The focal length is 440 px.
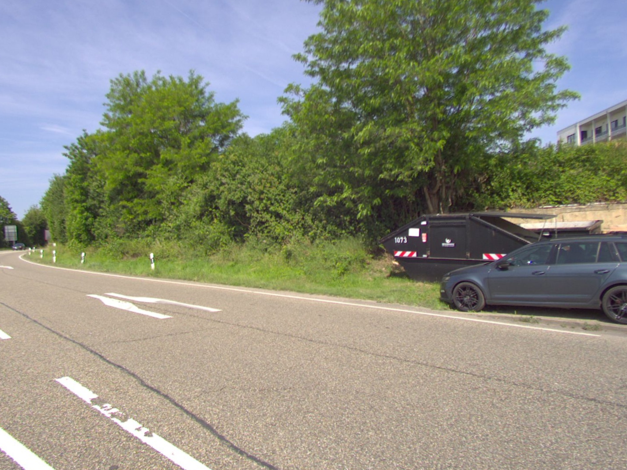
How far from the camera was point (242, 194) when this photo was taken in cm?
1957

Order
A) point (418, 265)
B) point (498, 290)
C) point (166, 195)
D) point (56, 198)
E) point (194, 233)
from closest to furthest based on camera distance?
point (498, 290)
point (418, 265)
point (194, 233)
point (166, 195)
point (56, 198)

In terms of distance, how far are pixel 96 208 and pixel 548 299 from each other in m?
32.1

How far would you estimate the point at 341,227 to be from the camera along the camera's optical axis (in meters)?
18.1

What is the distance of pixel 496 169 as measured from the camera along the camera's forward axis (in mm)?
17399

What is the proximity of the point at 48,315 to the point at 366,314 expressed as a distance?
6.78 m

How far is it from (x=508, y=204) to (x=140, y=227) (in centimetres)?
2178

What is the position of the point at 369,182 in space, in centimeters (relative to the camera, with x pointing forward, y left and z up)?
(1702, -209, 194)

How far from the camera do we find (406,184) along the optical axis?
16435 millimetres

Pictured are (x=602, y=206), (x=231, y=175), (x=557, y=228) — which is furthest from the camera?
(x=231, y=175)

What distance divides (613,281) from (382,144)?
7766mm

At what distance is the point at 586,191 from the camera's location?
16.8 metres

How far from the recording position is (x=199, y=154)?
89.4 ft

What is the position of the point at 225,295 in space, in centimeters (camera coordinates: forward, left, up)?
(1254, 254, -170)

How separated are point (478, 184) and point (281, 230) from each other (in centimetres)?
809

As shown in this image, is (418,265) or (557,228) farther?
(557,228)

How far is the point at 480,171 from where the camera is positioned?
58.0ft

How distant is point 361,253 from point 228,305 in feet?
20.9

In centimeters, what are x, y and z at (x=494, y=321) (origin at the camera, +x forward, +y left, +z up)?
(852, -331, -156)

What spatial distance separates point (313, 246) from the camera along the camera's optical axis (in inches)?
703

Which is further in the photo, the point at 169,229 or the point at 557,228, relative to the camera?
the point at 169,229

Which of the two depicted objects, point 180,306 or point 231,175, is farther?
point 231,175

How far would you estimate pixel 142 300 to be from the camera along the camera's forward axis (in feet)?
37.5
